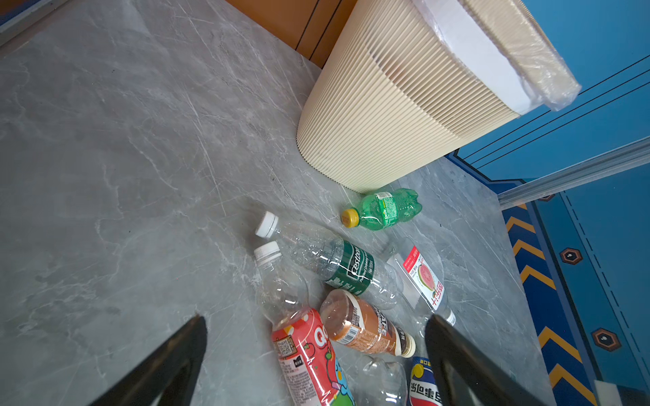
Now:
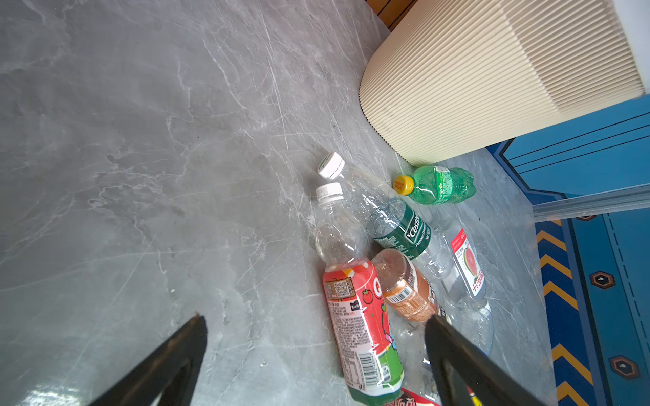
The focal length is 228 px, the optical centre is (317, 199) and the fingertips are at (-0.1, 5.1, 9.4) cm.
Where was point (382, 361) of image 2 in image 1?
out of view
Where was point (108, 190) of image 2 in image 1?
[38, 310]
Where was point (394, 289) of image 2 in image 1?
[341, 331]
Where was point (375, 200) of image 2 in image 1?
[313, 248]
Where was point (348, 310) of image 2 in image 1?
[293, 367]
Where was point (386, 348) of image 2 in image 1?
[334, 396]
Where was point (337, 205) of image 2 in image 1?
[275, 262]
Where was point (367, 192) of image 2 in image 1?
[304, 242]
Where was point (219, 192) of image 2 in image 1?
[155, 278]
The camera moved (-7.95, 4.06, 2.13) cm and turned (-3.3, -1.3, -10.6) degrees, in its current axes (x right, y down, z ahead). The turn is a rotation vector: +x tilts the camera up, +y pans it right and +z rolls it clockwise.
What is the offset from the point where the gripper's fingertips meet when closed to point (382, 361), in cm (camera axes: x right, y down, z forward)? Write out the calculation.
Same point in image 1: out of view, so can't triangulate
Depth by eye ≈ 22.2 cm
Right of the camera ≈ 6.3 cm
Down from the camera ≈ 14.8 cm
From the fingertips = (right, down, depth) - fingertips = (6.3, 14.8, 22.2) - (-0.1, 5.1, 9.4) = (6.4, 9.7, 12.8) cm
If I closed now, would that point be between the fingertips? no
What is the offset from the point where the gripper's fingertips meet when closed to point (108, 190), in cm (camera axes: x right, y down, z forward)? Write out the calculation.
Same point in image 1: (38, 310)
Lens distortion: small
Corrected for the turn = (38, 310) rotated by (3.3, 1.3, 10.6) degrees = (42, 242)
Disparity in x = 42 - 108 = -66 px
Pixels from centre = 42 - 317 = -275 px
Depth = (focal length × move right - pixels from centre × move ahead) / disparity = (228 × (-7.95) - (-275) × 2.13) / (-66) = (-1812.6 - (-585.75)) / (-66) = -1226.85 / (-66) = 18.6 cm
Right of the camera = (x - centre x) × depth / focal length = (108 - 317) × 18.6 / 228 = -17.1 cm
Down from the camera = (y - centre y) × depth / focal length = (190 - 199) × 18.6 / 228 = -0.7 cm
From the fingertips = (right, down, depth) - fingertips = (-17.1, -0.7, 18.6) - (-0.1, 5.1, 9.4) = (-17.0, -5.8, 9.2) cm
If I closed now, would that point be between the fingertips? no
